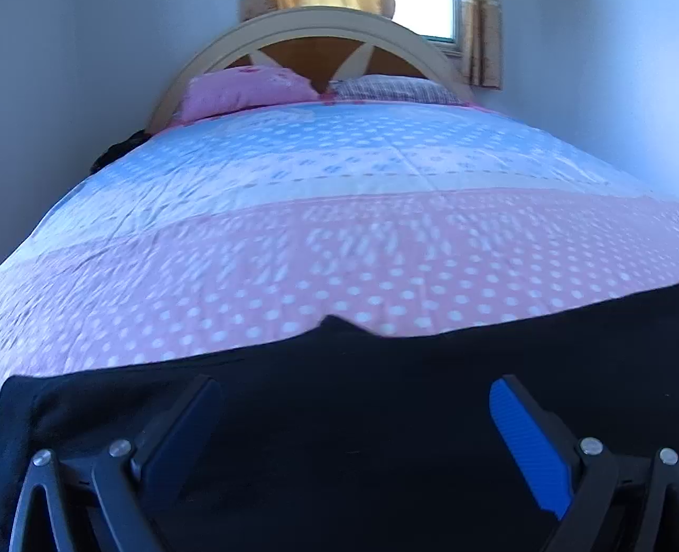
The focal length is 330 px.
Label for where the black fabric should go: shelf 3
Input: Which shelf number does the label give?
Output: Shelf 3
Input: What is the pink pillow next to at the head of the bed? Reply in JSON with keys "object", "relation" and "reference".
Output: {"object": "pink pillow", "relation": "next to", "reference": "plaid pillow"}
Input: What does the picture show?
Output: A gripper faces a bed with a patterned pink, white and blue cover, with black fabric lying across the near end.
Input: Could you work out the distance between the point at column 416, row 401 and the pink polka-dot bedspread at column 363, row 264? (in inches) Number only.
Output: 5.5
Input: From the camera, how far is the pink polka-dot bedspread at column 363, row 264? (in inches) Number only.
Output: 10.5
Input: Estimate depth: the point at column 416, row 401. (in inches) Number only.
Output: 5.9
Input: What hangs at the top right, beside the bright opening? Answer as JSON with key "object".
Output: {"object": "curtain"}
